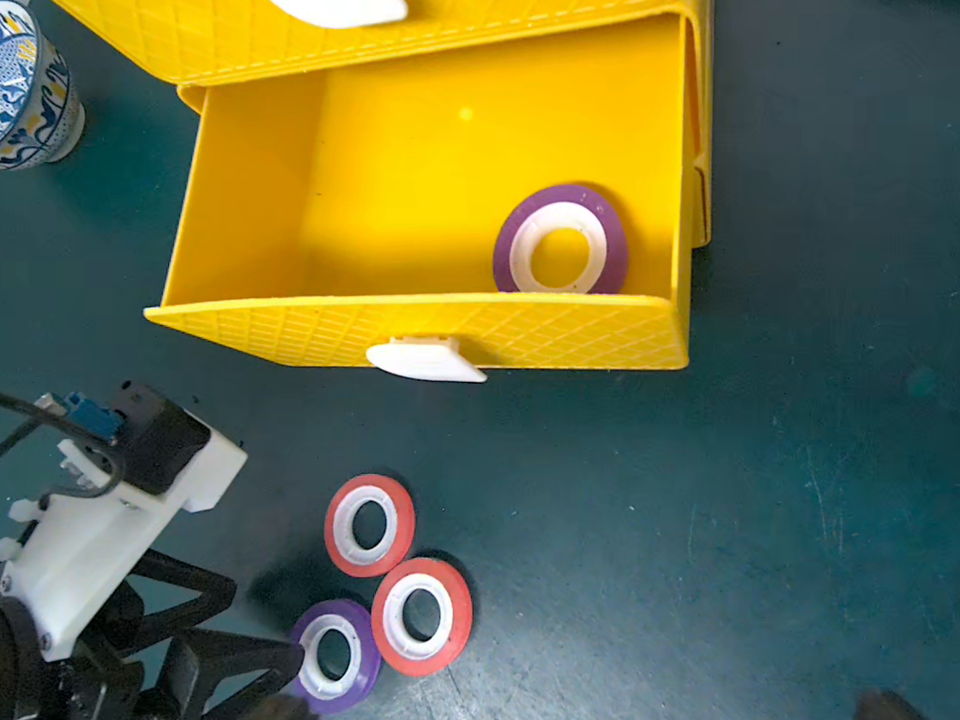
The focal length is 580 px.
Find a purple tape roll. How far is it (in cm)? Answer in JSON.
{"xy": [570, 206], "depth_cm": 28.3}
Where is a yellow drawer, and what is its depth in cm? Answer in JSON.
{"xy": [365, 173], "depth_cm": 32.1}
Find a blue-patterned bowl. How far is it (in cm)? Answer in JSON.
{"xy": [21, 116], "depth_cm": 39.7}
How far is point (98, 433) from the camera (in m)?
0.233
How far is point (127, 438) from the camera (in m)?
0.231
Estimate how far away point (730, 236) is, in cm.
30.7
